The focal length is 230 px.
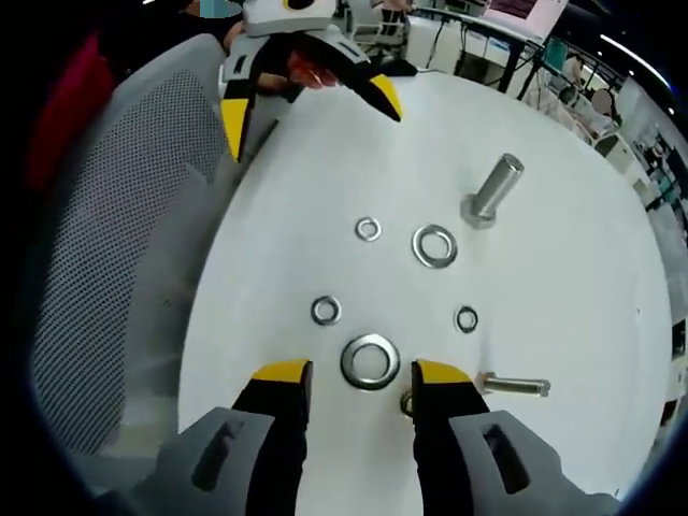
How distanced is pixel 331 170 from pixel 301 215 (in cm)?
5.3

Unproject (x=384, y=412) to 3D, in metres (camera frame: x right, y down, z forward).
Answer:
(0.020, 0.090, 0.116)

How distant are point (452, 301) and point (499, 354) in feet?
0.180

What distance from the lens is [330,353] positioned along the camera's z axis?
5.18 inches

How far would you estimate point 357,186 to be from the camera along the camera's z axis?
182mm

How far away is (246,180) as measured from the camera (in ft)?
0.618

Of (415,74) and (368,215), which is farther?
(415,74)

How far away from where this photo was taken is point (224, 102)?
0.122 meters

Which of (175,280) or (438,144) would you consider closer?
(175,280)

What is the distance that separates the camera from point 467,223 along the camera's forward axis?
169mm

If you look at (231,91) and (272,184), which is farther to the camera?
(272,184)

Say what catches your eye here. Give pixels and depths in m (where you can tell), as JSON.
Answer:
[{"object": "grey mesh chair", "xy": [119, 247]}, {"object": "large washer", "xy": [371, 360], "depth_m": 0.129}, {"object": "thin small bolt", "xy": [516, 383], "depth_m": 0.085}, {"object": "large upright bolt", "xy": [491, 192], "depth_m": 0.136}]

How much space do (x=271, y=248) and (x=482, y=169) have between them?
216mm

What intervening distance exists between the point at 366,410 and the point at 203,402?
0.114 meters

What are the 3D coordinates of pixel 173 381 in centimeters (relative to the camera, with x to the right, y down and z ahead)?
(-19.7, 13.1, 17.0)

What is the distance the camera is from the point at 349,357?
130mm

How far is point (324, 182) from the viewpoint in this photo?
184 millimetres

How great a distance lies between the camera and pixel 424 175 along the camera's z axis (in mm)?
188
